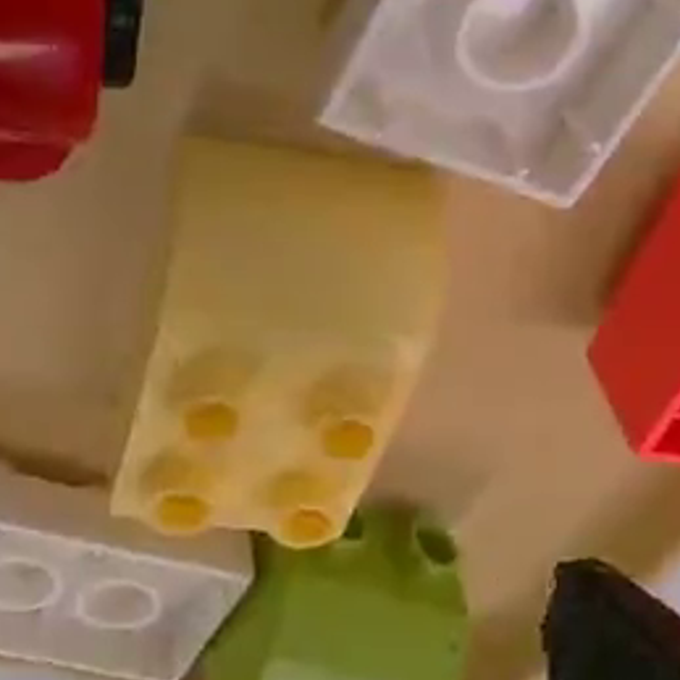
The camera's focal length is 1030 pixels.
Can you estimate how long the pale yellow block is?
50 mm
Set the gripper width for the pale yellow block: how wide is it?
31 mm
Depth reading at the pale yellow block?
115 mm
